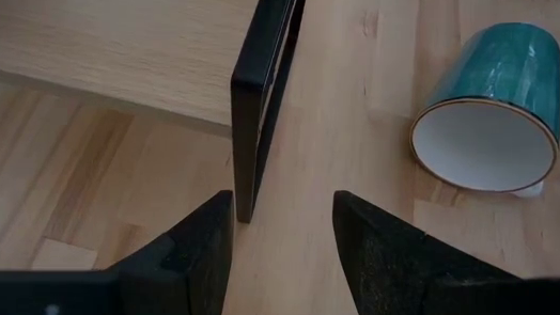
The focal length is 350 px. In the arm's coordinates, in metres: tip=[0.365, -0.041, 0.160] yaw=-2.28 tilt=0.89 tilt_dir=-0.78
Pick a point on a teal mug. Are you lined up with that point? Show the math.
Teal mug: at (484, 137)
Spot straight below the gripper: (253, 292)
Gap right in the picture ≈ 0.164 m
Gap up in the picture ≈ 0.097 m
Picture right, in the arm's axes = (cos(yaw), sin(yaw)) = (cos(-2.28), sin(-2.28)) = (-0.651, -0.759)
Picture up, in the arm's axes = (-sin(yaw), cos(yaw)) = (0.759, -0.651)
Move = gap right × picture right + gap up × picture up = 0.164 × (-0.651, -0.759) + 0.097 × (0.759, -0.651) = (-0.033, -0.188) m
Goal = tip + move = (0.365, -0.041) + (-0.033, -0.188) = (0.332, -0.229) m
Length of the move = √((-0.033)² + (-0.188)²) = 0.191 m
Lined up (within 0.02 m)? 0.191 ≥ 0.02, so no
